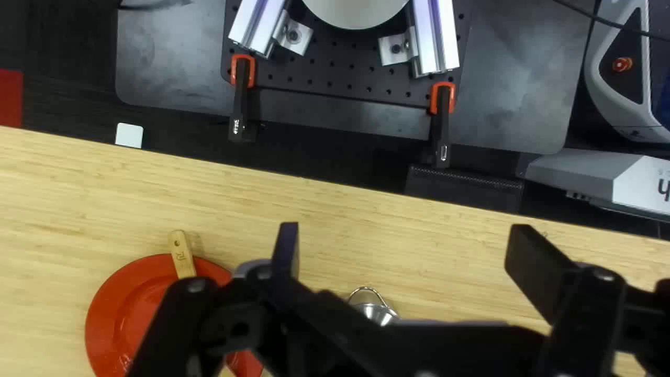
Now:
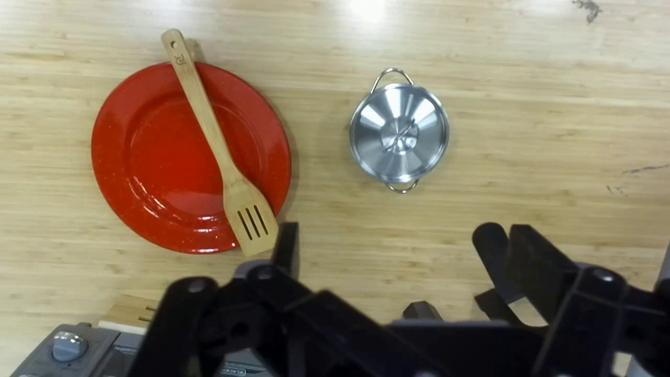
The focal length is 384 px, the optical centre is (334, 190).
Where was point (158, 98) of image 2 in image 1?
[156, 279]
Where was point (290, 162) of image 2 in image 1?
hidden
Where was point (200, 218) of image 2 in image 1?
out of view
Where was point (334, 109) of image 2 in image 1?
hidden
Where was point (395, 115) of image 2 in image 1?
hidden
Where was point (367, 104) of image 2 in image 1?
hidden
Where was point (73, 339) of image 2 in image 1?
out of view
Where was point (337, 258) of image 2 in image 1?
out of view
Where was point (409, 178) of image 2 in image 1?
out of view
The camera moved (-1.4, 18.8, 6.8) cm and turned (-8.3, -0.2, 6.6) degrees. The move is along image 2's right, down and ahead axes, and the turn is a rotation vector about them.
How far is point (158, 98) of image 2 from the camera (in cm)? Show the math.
In image 1: (156, 279)
Lens distortion: small
With the camera's turn undone = (156, 279) rotated by (8.3, 0.2, -6.6) degrees = (170, 241)
Disparity in y = 241 - 98 = 143 px
Pixels from centre = 241 - 190 = 51 px
Depth = (focal length × move down - pixels from centre × move ahead) / disparity = (384 × 18.8 - 51 × 6.8) / 143 = (7219.2 - 346.8) / 143 = 6872.4 / 143 = 48.1 cm
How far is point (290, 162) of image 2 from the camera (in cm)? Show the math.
In image 1: hidden, so can't triangulate
Depth by eye ≈ 51.0 cm
